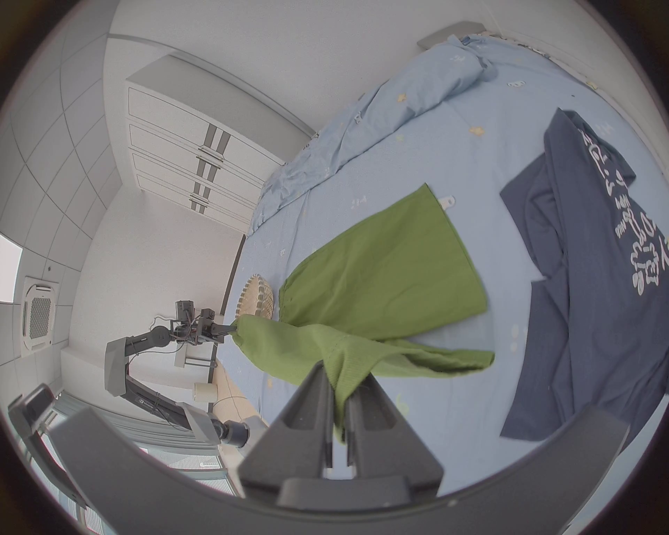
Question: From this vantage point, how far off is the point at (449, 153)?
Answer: ~304 millimeters.

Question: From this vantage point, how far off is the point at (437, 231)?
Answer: ~282 millimeters.

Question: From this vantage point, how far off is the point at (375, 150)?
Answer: ~504 millimeters.

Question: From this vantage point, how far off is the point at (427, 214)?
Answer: ~306 millimeters.

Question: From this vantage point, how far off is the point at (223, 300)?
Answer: ~3151 millimeters.

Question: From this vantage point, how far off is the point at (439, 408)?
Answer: ~189 millimeters.

